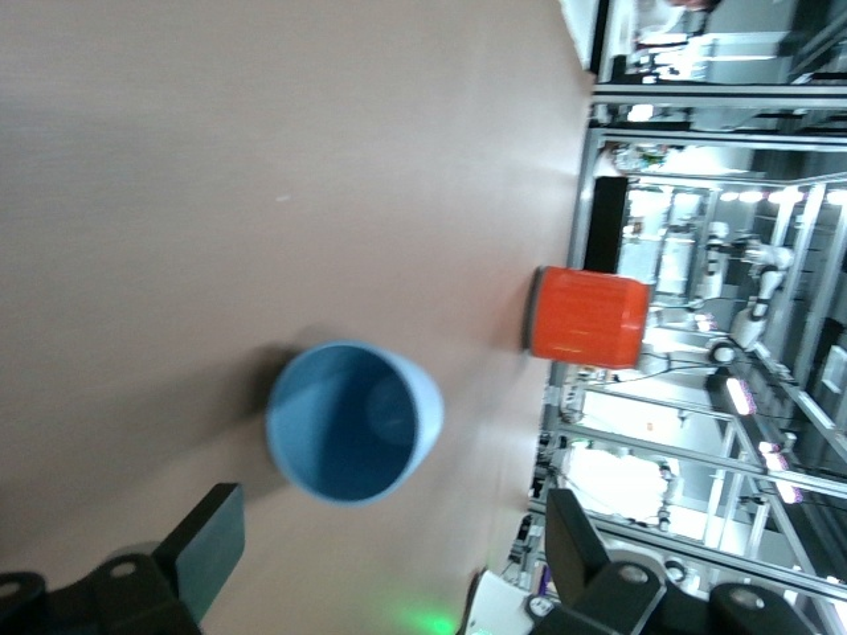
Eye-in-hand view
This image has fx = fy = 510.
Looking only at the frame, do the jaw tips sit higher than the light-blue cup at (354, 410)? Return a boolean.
false
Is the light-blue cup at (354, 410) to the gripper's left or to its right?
left
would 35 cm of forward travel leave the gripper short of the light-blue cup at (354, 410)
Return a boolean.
false
